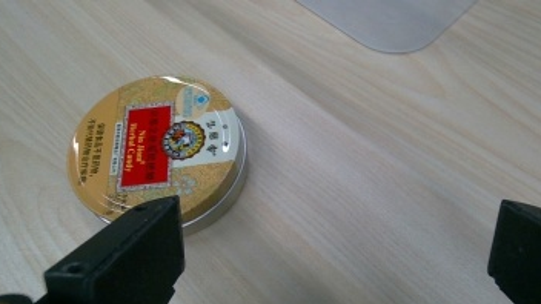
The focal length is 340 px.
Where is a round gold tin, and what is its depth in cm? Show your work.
Pixel: (159, 151)
Edge pixels: (68, 153), (245, 153)
Apparent span = 245 - 68 = 177 px
Physical span ≈ 7.1 cm
Distance = focal length * physical span / apparent span = 340 * 7.1 / 177 = 13.6 cm
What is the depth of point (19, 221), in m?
0.15
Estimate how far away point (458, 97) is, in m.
0.17
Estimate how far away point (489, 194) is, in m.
0.15
